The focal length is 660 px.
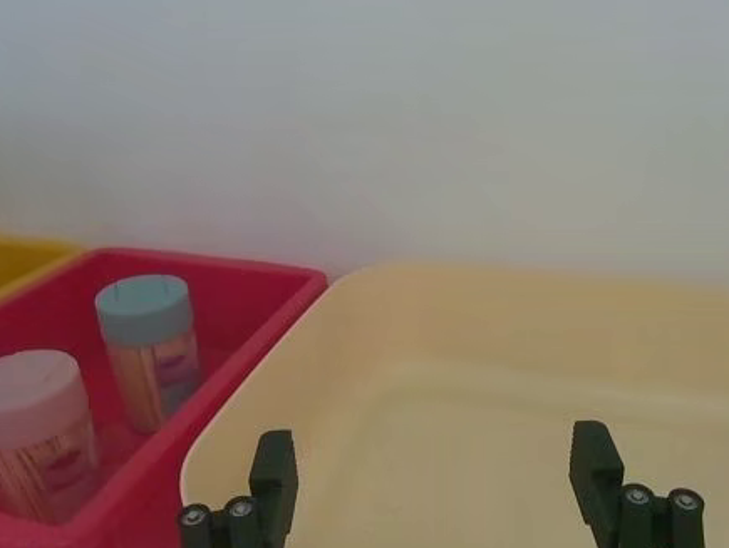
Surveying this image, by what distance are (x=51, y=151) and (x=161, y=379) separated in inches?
8.28

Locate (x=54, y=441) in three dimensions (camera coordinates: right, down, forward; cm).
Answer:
(-13.6, 7.4, 29.3)

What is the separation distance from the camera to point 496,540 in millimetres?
291

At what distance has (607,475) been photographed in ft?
0.495

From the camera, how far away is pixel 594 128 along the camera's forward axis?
1.145ft

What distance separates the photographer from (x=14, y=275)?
49.3cm

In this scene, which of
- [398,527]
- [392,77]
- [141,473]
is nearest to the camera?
[141,473]

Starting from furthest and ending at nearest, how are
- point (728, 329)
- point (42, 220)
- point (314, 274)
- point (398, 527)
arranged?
point (42, 220) → point (314, 274) → point (728, 329) → point (398, 527)

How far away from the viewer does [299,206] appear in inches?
16.98

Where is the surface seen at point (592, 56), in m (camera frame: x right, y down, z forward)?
(0.118, -0.113, 0.338)

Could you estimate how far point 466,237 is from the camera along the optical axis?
1.298 ft

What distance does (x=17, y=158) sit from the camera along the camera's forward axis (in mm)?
487

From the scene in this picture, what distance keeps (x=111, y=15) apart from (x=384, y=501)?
13.16 inches

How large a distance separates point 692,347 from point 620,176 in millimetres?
102

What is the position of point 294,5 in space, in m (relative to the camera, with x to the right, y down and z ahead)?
(-0.039, -0.152, 0.382)

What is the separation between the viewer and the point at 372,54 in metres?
0.377

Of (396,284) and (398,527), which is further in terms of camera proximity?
(396,284)

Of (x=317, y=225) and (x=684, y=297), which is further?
(x=317, y=225)

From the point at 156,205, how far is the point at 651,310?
329 millimetres

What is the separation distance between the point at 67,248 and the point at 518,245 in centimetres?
31.3

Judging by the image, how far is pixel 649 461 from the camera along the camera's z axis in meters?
0.317

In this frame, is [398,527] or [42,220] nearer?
[398,527]

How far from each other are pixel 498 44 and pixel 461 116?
43mm
